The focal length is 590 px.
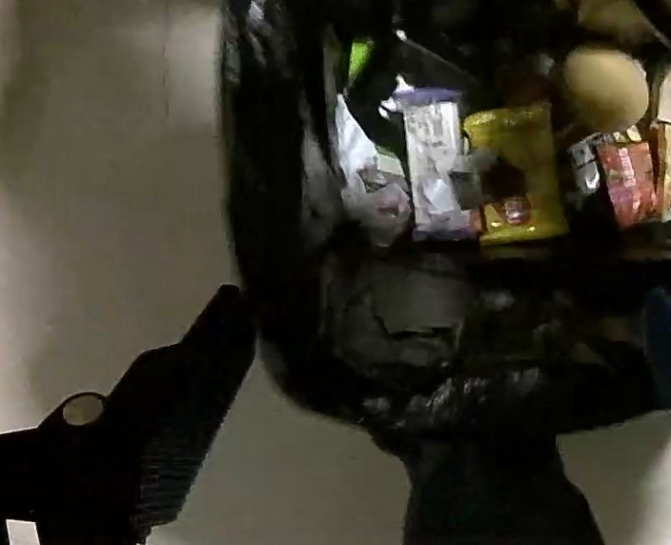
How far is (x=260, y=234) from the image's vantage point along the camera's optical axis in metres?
0.207

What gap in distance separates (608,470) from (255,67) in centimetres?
54.6

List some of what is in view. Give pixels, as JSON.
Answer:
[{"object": "yellow packet", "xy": [517, 172]}]

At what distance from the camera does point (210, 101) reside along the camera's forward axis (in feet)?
1.920

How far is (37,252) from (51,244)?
2.5cm

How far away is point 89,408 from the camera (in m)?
0.083

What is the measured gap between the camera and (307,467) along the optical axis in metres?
0.640

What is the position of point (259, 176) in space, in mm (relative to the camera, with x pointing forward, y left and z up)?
(201, 27, 32)

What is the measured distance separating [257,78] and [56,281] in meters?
0.560

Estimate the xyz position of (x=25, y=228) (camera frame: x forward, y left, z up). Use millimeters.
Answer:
(638, 377, 33)

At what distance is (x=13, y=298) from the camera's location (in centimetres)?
65.9

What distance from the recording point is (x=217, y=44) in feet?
1.872

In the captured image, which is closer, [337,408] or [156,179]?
[337,408]

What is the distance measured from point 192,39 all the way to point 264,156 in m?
0.442

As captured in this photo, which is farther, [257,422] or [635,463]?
[257,422]

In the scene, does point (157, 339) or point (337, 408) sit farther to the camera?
point (157, 339)

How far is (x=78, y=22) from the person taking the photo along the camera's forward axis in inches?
22.88

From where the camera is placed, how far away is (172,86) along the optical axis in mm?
587
